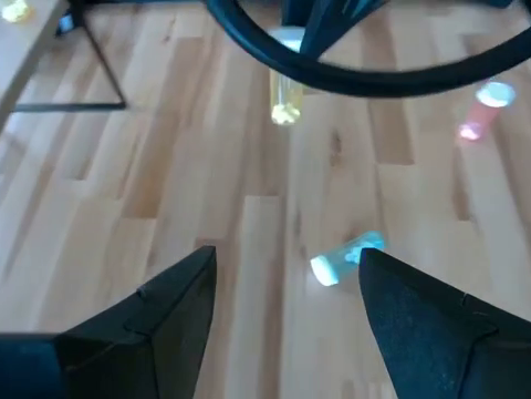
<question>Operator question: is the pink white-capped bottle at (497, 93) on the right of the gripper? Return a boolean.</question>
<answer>true</answer>
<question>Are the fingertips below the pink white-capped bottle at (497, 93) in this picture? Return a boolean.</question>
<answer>true</answer>
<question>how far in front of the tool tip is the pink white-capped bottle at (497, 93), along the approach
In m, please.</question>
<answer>0.257m</answer>
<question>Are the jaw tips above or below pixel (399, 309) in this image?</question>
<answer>above</answer>
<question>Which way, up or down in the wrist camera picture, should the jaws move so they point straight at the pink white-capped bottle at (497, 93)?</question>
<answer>up</answer>
